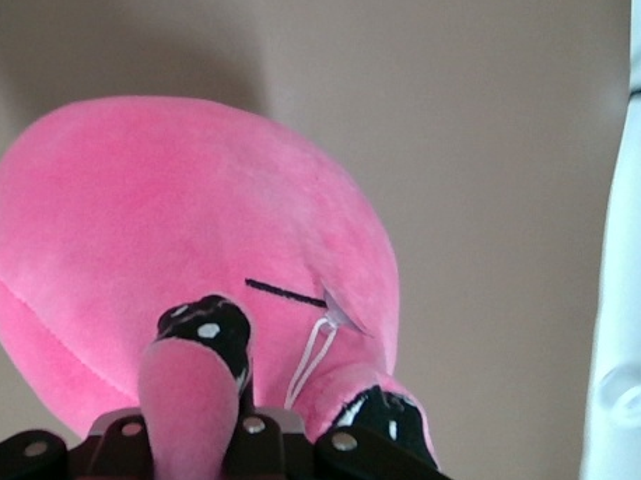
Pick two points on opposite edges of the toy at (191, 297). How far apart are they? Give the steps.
True size ~ 14.3 cm
Opposite edges: (3, 343), (391, 249)
Size in the image = sqrt((391 - 3)**2 + (343 - 249)**2) = 399 px
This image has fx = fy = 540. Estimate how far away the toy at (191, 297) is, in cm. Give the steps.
Distance = focal length * true size / size in the image = 540 * 14.3 / 399 = 19.4 cm
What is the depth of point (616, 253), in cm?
52.7
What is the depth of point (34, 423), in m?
0.495
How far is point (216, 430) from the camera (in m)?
0.107
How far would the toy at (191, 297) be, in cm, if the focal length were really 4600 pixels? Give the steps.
Distance = focal length * true size / size in the image = 4600 * 14.3 / 399 = 164.9 cm
